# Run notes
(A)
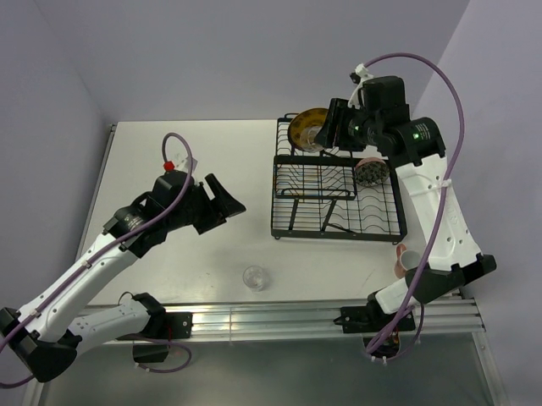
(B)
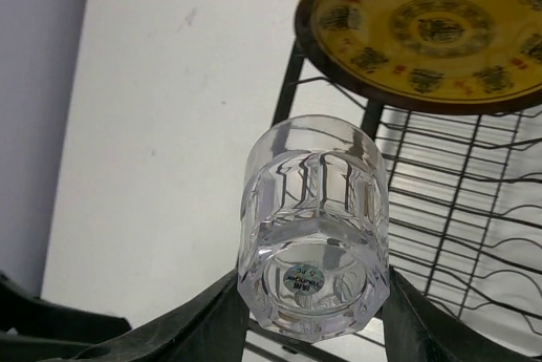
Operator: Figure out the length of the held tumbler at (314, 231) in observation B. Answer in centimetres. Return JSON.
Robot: {"estimate_cm": 8.2}
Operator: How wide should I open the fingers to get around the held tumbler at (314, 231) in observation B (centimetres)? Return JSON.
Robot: {"estimate_cm": 5.0}
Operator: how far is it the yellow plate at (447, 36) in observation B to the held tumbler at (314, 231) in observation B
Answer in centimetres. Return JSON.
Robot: {"estimate_cm": 16.0}
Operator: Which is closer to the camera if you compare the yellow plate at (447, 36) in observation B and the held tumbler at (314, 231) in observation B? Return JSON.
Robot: {"estimate": "held tumbler"}
